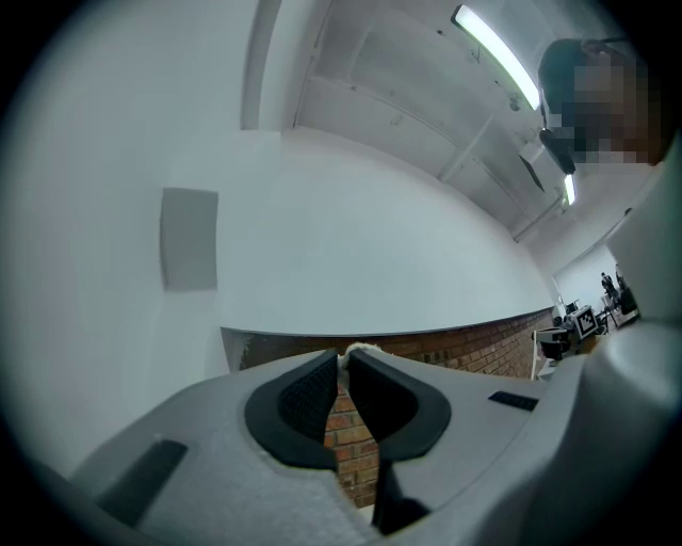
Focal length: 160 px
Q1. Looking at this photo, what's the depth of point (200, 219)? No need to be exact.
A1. Roughly 274 mm from the viewpoint.

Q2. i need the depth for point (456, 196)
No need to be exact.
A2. Its depth is about 1501 mm.

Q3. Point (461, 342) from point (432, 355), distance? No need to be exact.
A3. About 257 mm apart.

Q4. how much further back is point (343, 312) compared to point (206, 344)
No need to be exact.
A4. Around 164 mm, I think.

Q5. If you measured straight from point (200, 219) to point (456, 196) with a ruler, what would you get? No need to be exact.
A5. That's roughly 2181 mm.

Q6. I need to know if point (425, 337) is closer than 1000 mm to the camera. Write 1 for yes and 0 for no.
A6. 1

